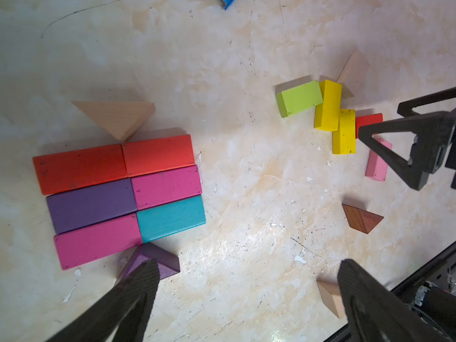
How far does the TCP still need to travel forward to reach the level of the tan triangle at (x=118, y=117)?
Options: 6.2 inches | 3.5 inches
3.5 inches
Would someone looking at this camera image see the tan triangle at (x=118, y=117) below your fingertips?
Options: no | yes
no
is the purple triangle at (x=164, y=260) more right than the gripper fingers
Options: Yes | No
No
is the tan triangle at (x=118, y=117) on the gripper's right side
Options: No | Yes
No
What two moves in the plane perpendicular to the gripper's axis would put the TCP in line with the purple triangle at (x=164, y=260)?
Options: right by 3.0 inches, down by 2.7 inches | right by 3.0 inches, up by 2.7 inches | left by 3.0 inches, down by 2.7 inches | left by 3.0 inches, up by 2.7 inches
left by 3.0 inches, down by 2.7 inches
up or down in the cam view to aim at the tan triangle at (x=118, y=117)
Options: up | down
up
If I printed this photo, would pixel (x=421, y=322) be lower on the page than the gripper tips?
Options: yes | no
yes
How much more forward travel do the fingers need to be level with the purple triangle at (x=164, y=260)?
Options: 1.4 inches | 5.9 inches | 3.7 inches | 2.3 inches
2.3 inches
